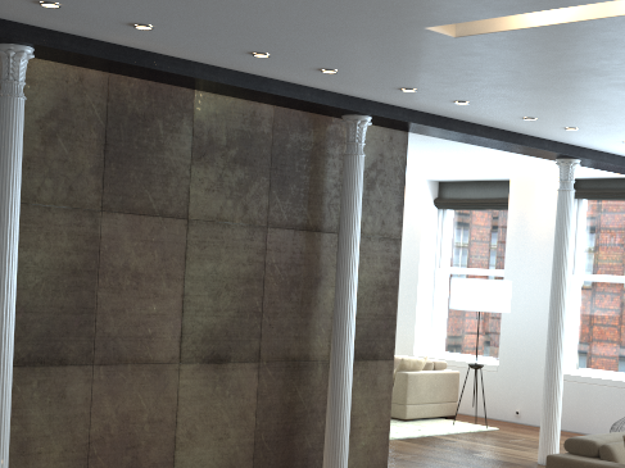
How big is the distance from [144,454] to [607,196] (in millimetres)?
7604

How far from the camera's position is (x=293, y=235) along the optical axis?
340 inches

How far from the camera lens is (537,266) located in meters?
13.7

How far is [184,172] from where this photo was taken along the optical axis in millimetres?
7873

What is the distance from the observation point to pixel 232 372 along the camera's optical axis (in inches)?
324

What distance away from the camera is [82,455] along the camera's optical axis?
24.0 feet

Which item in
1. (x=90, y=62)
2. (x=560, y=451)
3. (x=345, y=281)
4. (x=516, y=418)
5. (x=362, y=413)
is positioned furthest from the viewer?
(x=516, y=418)

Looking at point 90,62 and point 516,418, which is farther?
point 516,418

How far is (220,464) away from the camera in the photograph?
8147mm

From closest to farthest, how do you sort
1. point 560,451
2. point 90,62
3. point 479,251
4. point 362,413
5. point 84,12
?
point 84,12
point 90,62
point 362,413
point 560,451
point 479,251

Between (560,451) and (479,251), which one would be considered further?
(479,251)

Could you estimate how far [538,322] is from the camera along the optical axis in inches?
538

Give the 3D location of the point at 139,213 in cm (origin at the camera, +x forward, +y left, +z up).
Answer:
(761, 116, 14)

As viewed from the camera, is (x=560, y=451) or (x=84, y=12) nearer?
(x=84, y=12)

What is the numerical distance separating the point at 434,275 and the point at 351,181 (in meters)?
6.77

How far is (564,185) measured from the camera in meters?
10.8

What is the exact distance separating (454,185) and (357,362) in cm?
631

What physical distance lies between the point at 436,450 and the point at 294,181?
385 centimetres

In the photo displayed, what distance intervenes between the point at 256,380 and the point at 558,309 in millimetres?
3624

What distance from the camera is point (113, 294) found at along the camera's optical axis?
747 centimetres

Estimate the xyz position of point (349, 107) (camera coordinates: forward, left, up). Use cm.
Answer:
(841, -27, 93)

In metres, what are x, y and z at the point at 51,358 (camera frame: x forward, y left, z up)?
(7.14, 1.65, -0.79)

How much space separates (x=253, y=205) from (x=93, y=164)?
1.42 m
